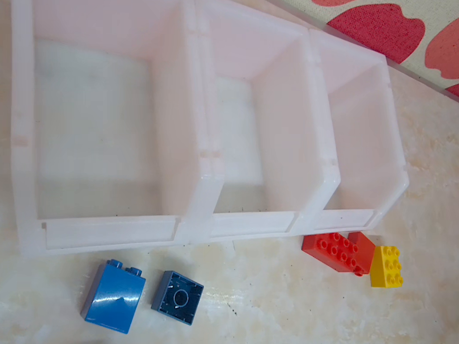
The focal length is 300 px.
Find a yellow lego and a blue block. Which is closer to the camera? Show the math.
Yellow lego: pixel (386, 267), depth ≈ 36.4 cm
Blue block: pixel (111, 300), depth ≈ 20.9 cm
Comparison: 20.9 < 36.4
Closer to the camera: blue block
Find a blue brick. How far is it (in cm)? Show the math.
Pixel: (180, 291)
Edges: (158, 288), (197, 305)
Apparent span = √((197 − 158)² + (305 − 288)²) = 43 px
Physical span ≈ 3.6 cm
Depth = focal length × physical span / apparent span = 300 × 3.6 / 43 = 25.1 cm
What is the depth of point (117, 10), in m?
0.225
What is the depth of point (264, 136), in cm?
32.0
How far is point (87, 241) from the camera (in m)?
0.205
